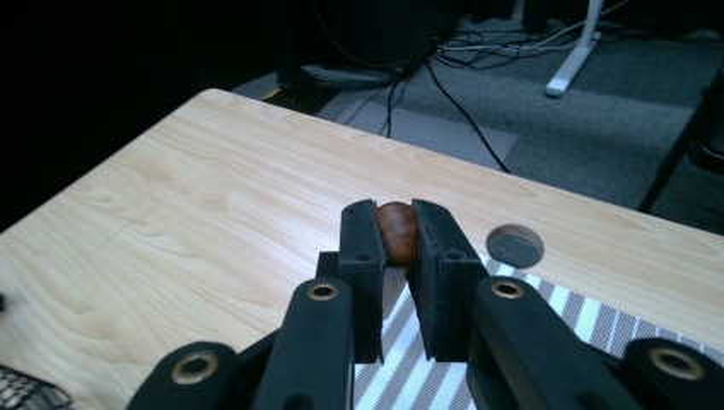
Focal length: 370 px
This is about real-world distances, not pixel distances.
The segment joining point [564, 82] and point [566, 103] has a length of 9 centimeters.
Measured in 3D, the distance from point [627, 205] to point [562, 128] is 39 centimeters.
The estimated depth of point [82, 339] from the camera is 35 centimeters.
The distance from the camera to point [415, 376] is 28 centimeters.
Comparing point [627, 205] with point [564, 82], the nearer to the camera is point [627, 205].
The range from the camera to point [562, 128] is 137 centimeters.
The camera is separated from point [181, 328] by 34 centimeters.
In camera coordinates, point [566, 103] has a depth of 146 centimeters.
